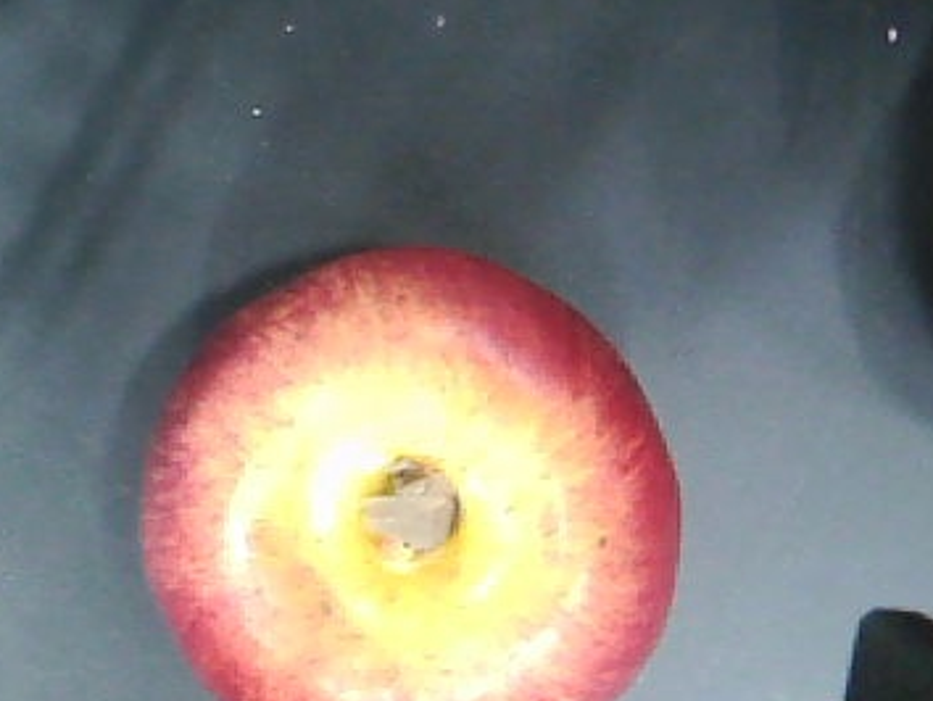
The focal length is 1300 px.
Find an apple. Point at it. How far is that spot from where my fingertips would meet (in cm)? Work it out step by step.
Where the fingertips would meet: pixel (415, 700), depth ≈ 12.0 cm
Apple: pixel (412, 502), depth ≈ 17.0 cm
Ahead = object depth − fingertip depth = 17.0 − 12.0 = 5.0 cm
Right of the fingertips ≈ 0.0 cm
Down from the fingertips ≈ -1.3 cm
Straight-line distance = √(ahead² + right² + down²) = √(5.0² + 0.0² + (-1.3)²) = 5.2 cm
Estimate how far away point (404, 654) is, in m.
0.172
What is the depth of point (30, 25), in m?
0.228
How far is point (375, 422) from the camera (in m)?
0.170
